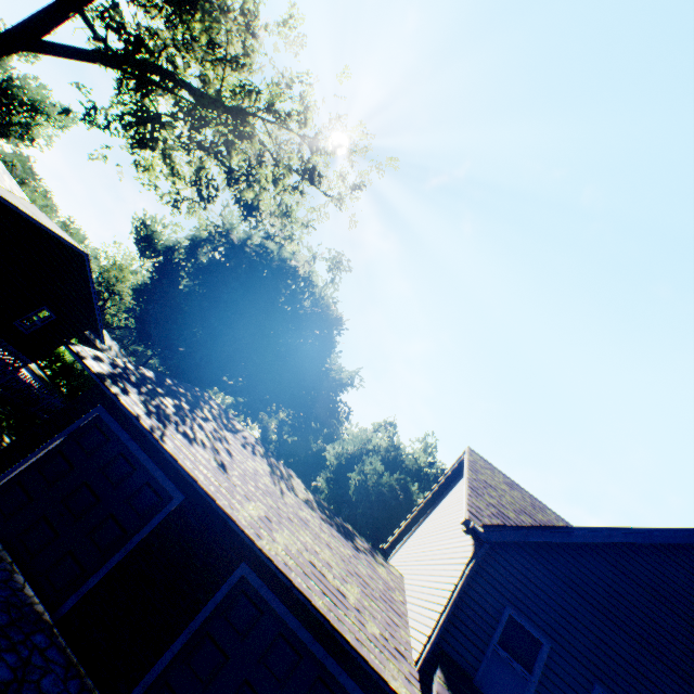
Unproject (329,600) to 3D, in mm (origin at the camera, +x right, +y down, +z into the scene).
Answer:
(-348, 4925, 6750)

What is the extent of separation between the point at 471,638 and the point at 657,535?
5.23 meters

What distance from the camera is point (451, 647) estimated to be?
7152 mm

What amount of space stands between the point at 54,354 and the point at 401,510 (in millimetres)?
36672

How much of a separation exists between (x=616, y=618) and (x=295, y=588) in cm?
723

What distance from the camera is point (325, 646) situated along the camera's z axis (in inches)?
274

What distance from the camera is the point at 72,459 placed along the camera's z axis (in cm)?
840

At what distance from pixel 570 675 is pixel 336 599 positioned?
16.6ft

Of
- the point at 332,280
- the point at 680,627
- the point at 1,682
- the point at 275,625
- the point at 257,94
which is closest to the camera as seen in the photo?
the point at 1,682

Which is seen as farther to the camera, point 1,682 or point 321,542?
point 321,542

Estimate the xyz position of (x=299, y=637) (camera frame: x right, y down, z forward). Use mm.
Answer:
(-953, 5858, 7008)

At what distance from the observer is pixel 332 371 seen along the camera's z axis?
42.3 m

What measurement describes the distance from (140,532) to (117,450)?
2.12m

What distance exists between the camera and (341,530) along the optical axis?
11.4m

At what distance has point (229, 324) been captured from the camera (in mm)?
36062

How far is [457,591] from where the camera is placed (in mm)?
7586

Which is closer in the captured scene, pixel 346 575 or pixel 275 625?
pixel 275 625

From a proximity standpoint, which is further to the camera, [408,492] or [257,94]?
[408,492]

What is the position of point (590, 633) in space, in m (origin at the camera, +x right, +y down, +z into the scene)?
(5.27, 6.21, 7.51)

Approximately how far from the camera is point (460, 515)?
10914 millimetres

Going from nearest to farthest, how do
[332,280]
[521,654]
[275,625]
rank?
[275,625] < [521,654] < [332,280]

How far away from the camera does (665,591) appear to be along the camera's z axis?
318 inches

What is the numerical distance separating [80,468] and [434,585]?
9.19 metres
